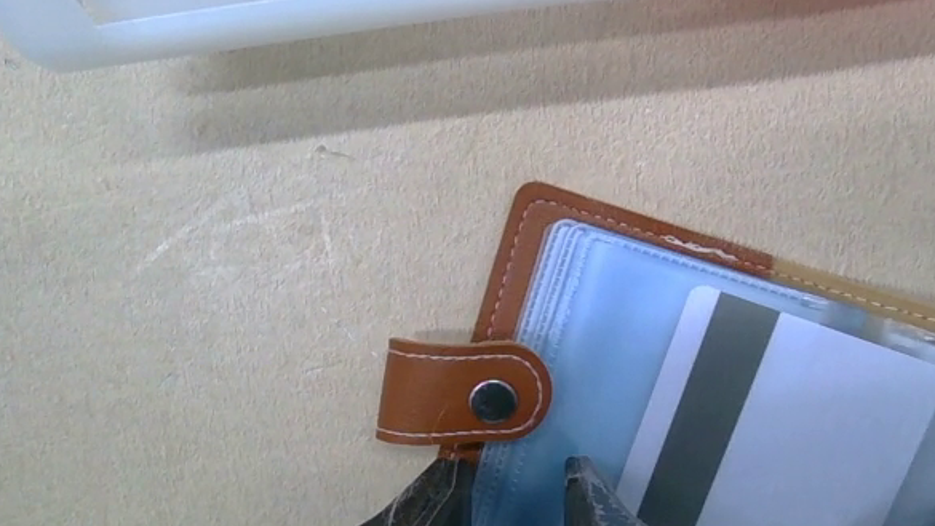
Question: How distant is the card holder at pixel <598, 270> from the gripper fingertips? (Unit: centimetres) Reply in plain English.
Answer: From the end effector fingertips to the card holder at pixel <598, 270> it is 4.7 centimetres.

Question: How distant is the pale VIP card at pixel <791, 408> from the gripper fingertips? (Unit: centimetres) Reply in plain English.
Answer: From the end effector fingertips to the pale VIP card at pixel <791, 408> it is 6.2 centimetres.

